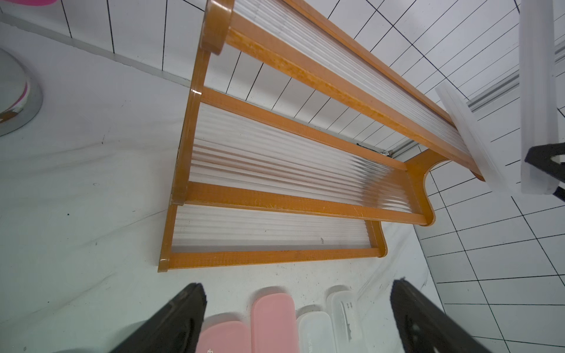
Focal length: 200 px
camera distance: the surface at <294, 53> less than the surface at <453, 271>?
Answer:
yes
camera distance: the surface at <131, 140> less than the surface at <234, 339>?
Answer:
no
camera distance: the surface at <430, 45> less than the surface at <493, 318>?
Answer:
yes
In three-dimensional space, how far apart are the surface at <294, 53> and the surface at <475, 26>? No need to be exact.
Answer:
0.56 m
